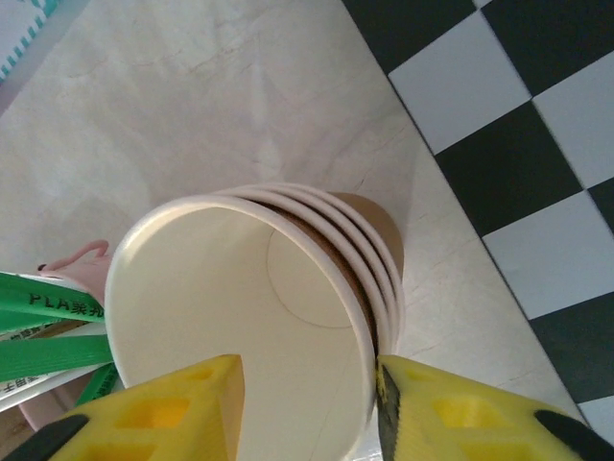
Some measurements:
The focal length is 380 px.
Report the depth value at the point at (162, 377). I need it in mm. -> 78 millimetres
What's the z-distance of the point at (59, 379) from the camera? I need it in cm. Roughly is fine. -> 18 centimetres
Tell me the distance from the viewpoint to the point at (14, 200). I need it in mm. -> 343 millimetres
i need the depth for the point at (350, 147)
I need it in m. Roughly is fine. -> 0.21 metres
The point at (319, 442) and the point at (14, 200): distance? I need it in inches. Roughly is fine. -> 14 inches
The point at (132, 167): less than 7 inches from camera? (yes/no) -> no
